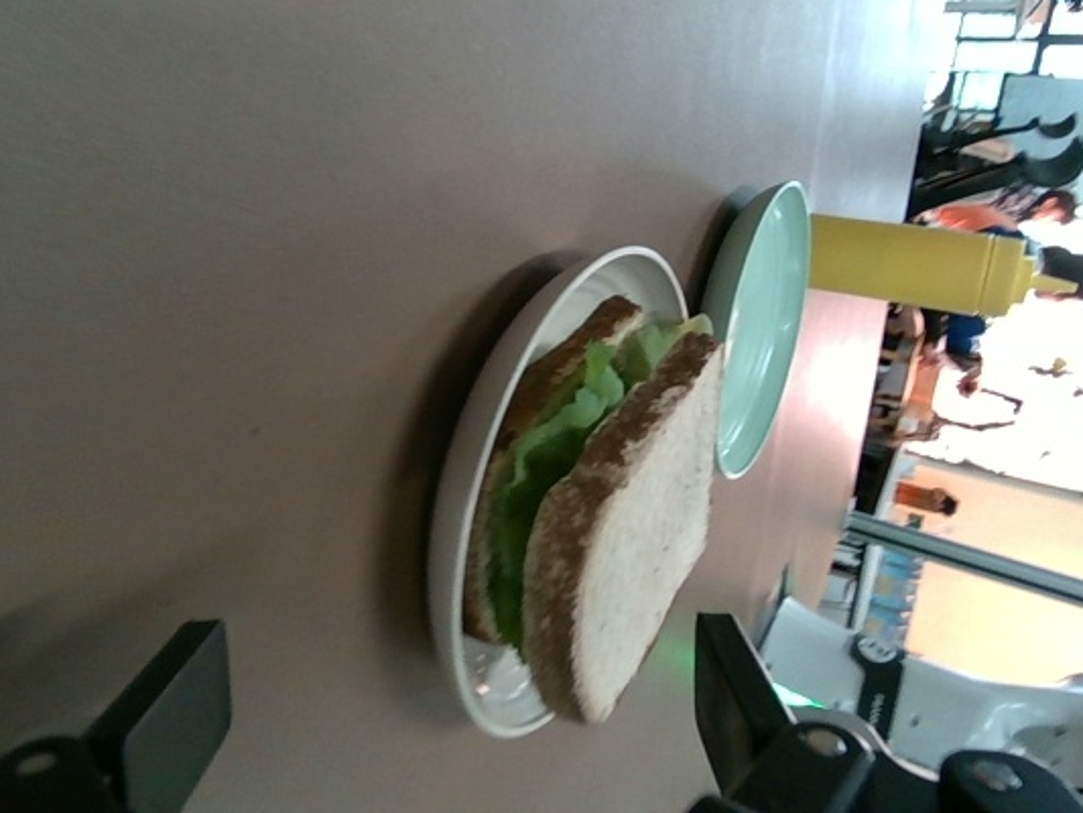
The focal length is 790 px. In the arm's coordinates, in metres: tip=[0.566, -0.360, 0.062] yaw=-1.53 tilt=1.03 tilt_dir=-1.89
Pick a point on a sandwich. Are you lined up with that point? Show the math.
Sandwich: pixel (600, 517)
Going straight down, the gripper lands at: (243, 526)
Error right in the image ~ 0.074 m
Error up in the image ~ -0.019 m
Image right, in the arm's axes = (cos(yaw), sin(yaw)) = (cos(-1.53), sin(-1.53)) = (0.041, -0.999)
Image up, in the arm's axes = (-sin(yaw), cos(yaw)) = (0.999, 0.041)
Move = error right * image right + error up * image up = 0.074 * (0.041, -0.999) + (-0.019) * (0.999, 0.041) = (-0.016, -0.075) m
Target = tip + move = (0.566, -0.360) + (-0.016, -0.075) = (0.550, -0.435) m
Distance to move = sqrt((-0.016)**2 + (-0.075)**2) = 0.077 m
Lined up (within 0.02 m)? 0.077 >= 0.02, so no
